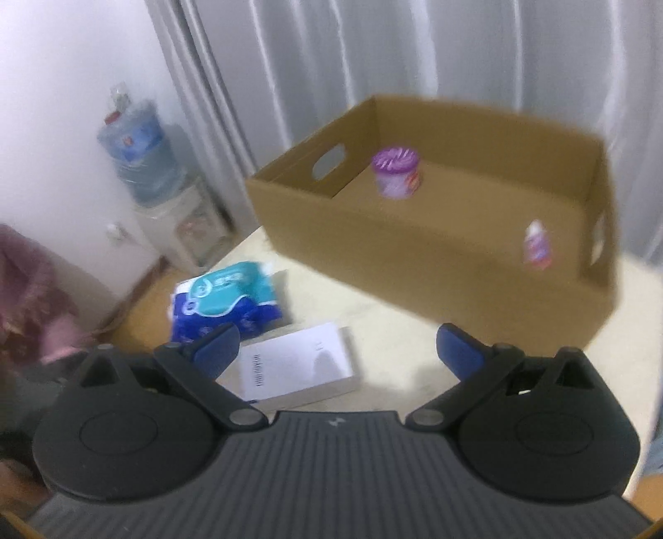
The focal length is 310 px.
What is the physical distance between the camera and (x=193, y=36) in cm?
59.7

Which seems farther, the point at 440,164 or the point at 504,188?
the point at 440,164

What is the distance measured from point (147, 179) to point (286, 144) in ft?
2.209

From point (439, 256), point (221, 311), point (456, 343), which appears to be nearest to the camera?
point (456, 343)

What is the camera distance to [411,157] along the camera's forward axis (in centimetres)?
42.8

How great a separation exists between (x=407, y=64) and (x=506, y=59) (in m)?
0.197

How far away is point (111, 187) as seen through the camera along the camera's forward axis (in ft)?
3.436

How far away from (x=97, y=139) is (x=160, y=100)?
1.094ft

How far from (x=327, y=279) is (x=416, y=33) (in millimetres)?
470

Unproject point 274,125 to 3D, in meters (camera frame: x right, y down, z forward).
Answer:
(-0.159, -0.340, 0.723)

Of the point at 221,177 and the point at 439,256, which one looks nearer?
the point at 439,256

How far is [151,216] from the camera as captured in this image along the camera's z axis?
1123mm

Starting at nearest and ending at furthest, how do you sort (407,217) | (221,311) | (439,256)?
(439,256), (221,311), (407,217)

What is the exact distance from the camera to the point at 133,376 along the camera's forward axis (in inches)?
2.61

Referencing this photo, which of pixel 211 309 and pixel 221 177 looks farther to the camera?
pixel 221 177

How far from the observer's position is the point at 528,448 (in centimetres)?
4.3

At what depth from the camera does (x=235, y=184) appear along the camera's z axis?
1.053 metres

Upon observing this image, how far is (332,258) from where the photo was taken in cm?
33.6

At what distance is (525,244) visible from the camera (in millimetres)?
346

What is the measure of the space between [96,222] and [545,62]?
5.109 ft

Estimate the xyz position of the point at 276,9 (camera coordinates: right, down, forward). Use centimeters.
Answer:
(-13.4, -54.8, 50.5)

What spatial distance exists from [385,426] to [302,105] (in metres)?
0.779

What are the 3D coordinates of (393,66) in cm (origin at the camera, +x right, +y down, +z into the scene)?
(11.3, -39.2, 53.2)
